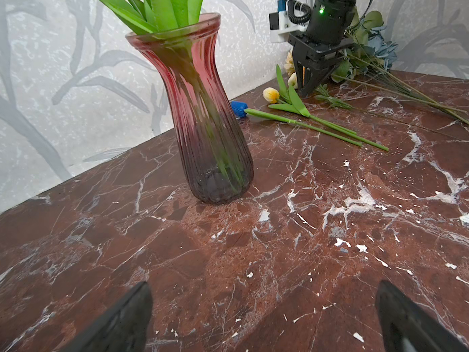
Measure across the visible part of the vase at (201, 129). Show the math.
True size ~ 20.7 cm
Endpoints: (174, 29), (221, 203)
Size in the image = sqrt((221 - 174)**2 + (203 - 29)**2) = 180 px
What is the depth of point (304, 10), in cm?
36.9
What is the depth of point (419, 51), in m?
0.609
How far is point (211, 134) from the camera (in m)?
0.286
